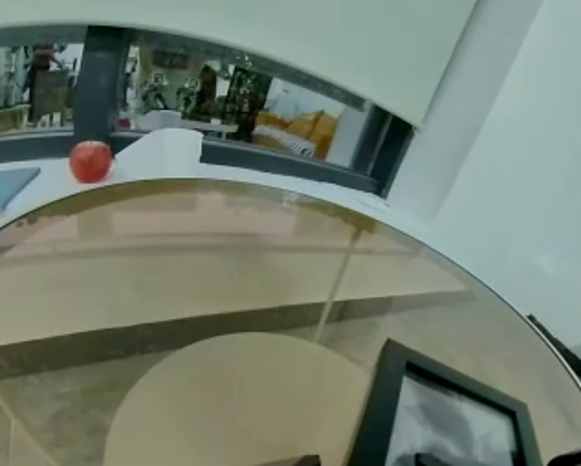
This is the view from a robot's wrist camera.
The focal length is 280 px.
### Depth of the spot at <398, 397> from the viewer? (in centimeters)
10.5 cm

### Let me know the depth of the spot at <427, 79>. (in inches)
32.0 in

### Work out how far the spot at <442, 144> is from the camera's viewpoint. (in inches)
32.9 in

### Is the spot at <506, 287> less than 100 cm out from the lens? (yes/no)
no

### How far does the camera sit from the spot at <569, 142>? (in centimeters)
92.3 cm

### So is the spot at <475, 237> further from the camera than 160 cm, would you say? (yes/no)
no

